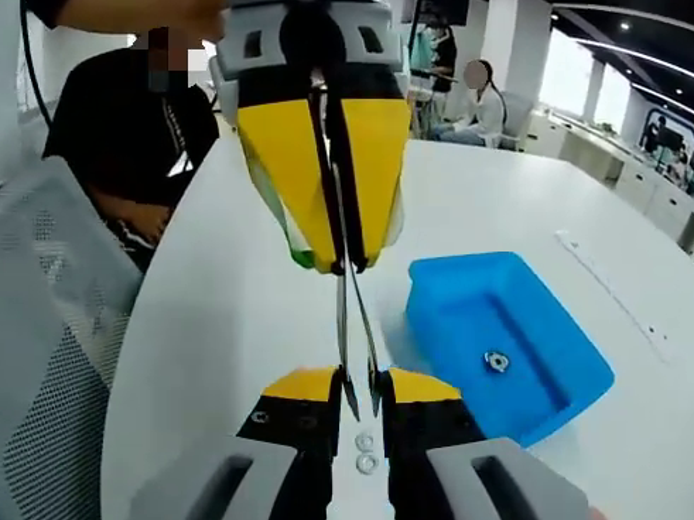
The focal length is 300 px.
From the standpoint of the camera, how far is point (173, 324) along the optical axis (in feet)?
0.74

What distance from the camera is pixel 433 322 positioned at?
21.2cm

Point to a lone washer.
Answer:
[492, 361]

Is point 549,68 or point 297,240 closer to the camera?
point 297,240

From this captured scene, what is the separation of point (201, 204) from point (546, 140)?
3297 millimetres

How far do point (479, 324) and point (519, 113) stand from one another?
252.9 cm

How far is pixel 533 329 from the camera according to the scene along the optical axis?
0.23 m

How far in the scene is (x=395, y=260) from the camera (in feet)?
1.07

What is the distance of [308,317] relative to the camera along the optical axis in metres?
0.26

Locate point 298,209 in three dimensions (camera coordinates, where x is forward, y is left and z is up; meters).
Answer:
(0.081, 0.013, 0.014)

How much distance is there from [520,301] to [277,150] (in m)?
0.27

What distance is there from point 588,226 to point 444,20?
5.173ft

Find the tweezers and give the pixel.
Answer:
[342,314]

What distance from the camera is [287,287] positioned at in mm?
281

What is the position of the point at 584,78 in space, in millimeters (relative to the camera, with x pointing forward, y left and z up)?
(3170, -4064, 3044)

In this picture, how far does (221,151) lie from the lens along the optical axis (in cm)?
55.2

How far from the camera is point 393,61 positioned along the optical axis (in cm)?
9.3

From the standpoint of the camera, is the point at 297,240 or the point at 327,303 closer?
the point at 297,240

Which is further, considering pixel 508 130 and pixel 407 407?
pixel 508 130
